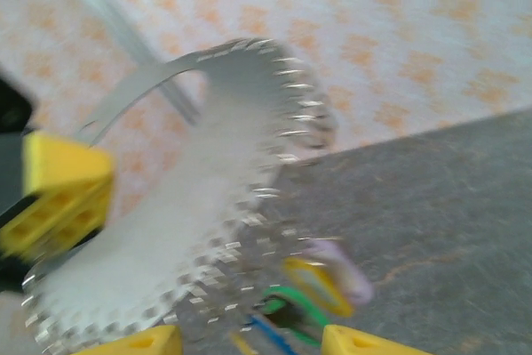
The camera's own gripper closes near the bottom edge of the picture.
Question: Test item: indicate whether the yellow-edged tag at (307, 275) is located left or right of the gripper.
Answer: Right

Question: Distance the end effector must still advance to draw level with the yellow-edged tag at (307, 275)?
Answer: Approximately 0.061 metres

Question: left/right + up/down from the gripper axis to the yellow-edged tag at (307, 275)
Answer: Right: 0.025 metres, then down: 0.023 metres

